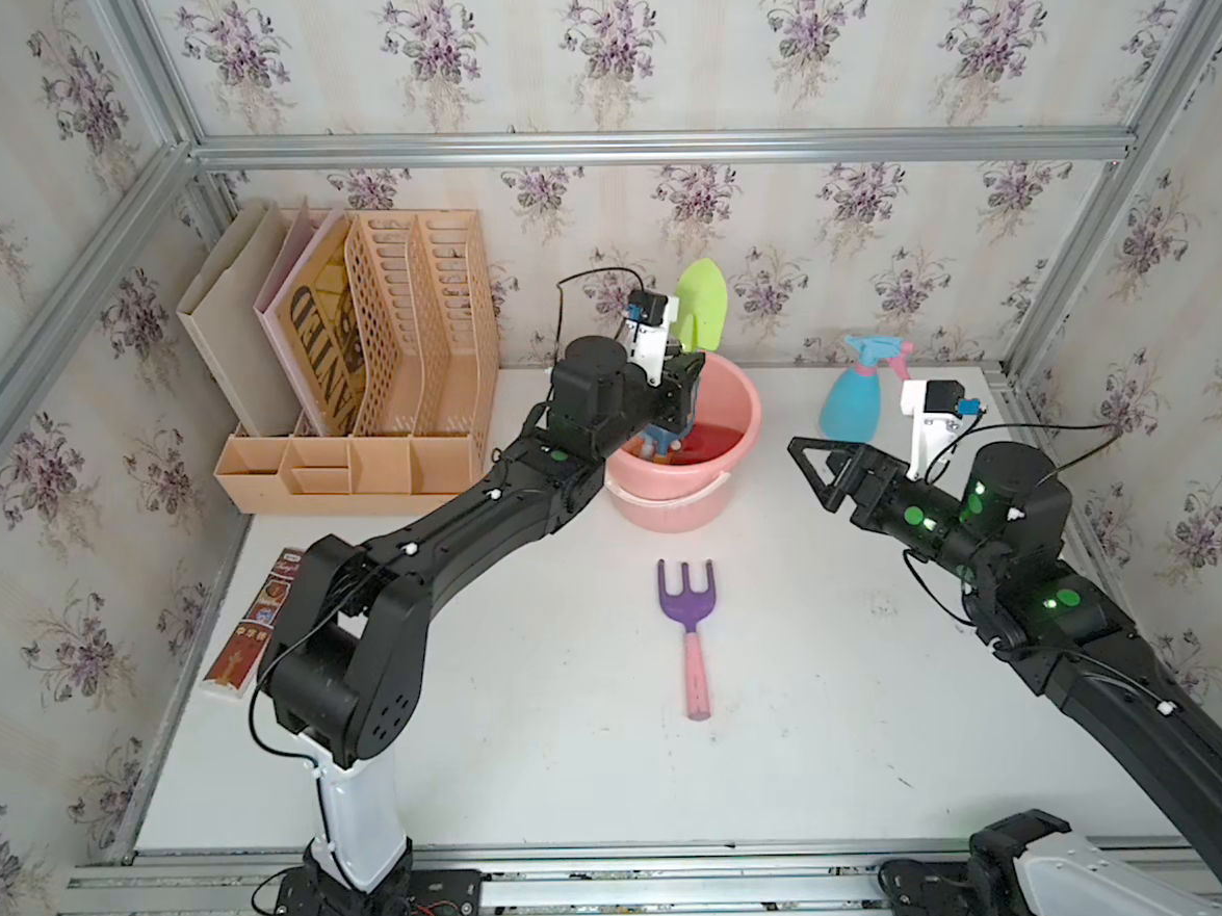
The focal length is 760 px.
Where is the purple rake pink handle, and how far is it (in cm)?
(691, 604), 95.4 cm
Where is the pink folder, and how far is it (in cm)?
(307, 237), 95.0 cm
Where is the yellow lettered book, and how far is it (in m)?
(311, 318), 0.949 m
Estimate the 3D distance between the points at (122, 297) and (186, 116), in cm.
23.9
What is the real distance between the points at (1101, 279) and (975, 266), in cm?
16.7
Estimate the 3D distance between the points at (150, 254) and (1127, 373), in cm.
124.2
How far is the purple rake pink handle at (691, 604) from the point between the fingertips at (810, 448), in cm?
31.2
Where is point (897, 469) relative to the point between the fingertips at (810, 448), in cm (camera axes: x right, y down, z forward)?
4.8, 1.6, -10.0
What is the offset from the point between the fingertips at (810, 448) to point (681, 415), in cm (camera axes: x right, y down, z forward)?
-12.2, -3.3, 3.8
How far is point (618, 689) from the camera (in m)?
0.90
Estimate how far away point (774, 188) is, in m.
1.05
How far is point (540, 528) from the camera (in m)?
0.64
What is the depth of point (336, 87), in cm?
93.6
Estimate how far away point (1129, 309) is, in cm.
103.1
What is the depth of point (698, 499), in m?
0.89
